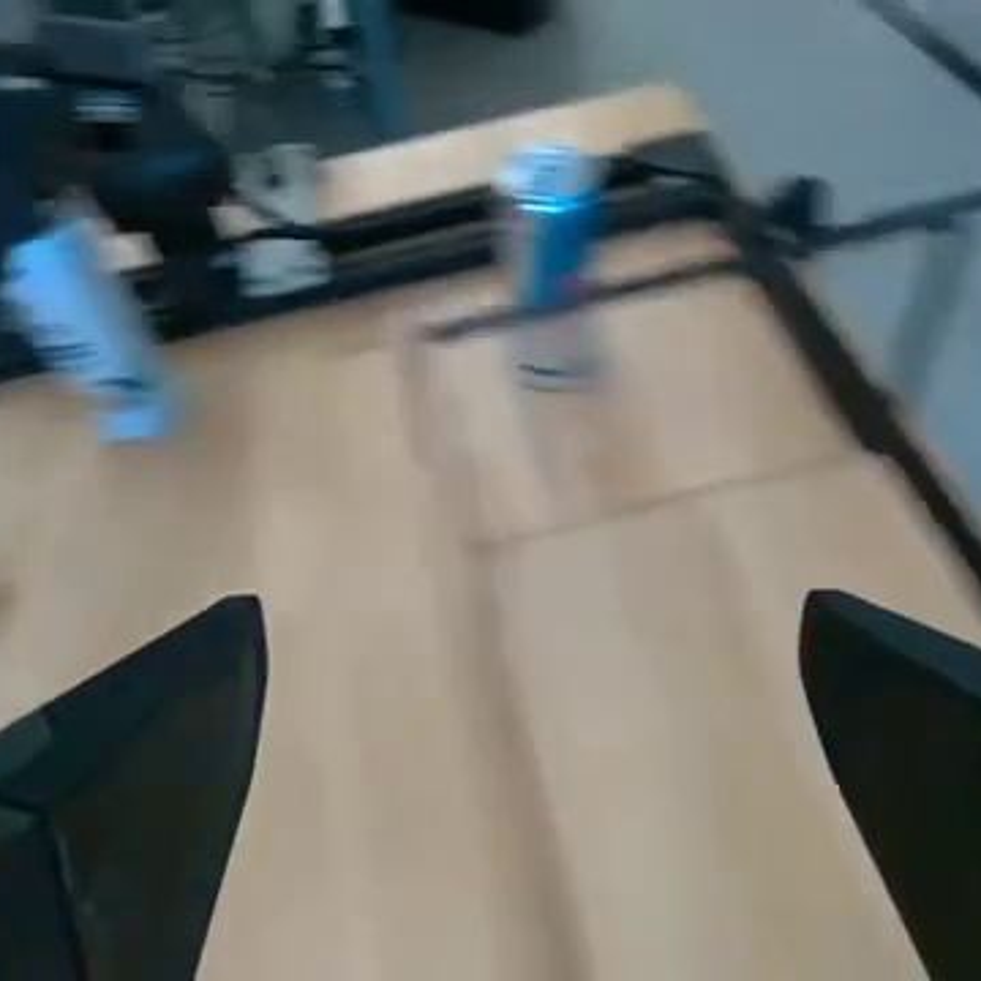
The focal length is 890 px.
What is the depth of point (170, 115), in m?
0.518
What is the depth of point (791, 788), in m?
0.329
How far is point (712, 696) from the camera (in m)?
0.356
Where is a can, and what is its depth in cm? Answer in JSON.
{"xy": [551, 175], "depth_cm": 45.4}
